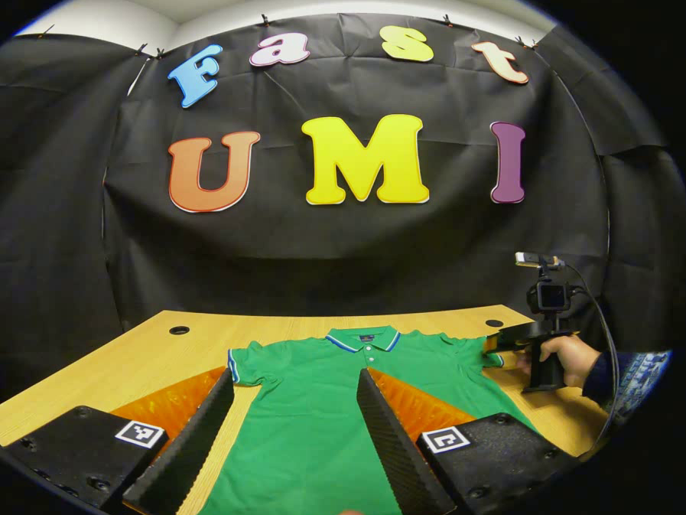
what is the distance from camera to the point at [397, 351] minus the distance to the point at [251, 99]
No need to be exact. Looks like -129 millimeters.
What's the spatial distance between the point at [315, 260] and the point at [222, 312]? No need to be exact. They're about 328 millimeters apart.
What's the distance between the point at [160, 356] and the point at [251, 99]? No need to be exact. About 812 millimeters, straight-line.
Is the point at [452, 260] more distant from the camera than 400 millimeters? yes
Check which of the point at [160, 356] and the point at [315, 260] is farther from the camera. The point at [315, 260].
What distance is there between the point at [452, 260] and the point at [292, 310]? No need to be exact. Estimated: 466 millimeters.
